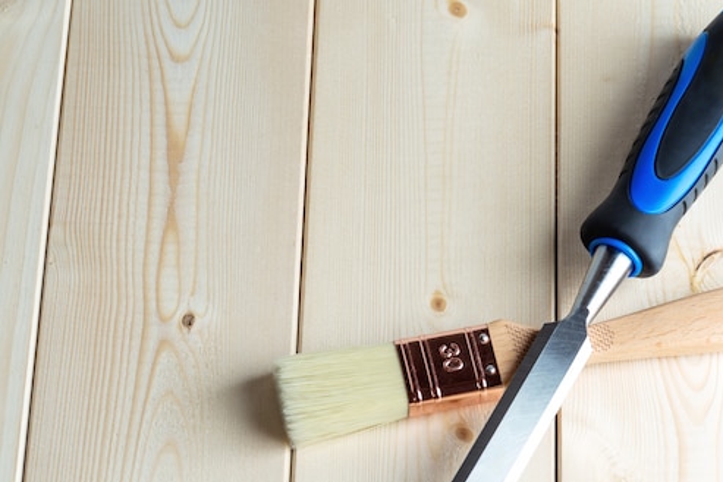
What's the overall length of the brush bristle near [339, 391]?
~5.0 centimetres
What's the actual width across the brush bristle near [339, 391]?
~3.3 centimetres
In the real world, how wide is the metal ferrule on brush near [448, 368]?
~3.0 centimetres
please estimate depth for the chisel near [618, 255]
~63.0 centimetres
camera to the metal ferrule on brush near [448, 368] distance pls
~62.5 centimetres
Estimate the distance between the camera and the metal shaft of chisel near [519, 419].
~60.4 centimetres
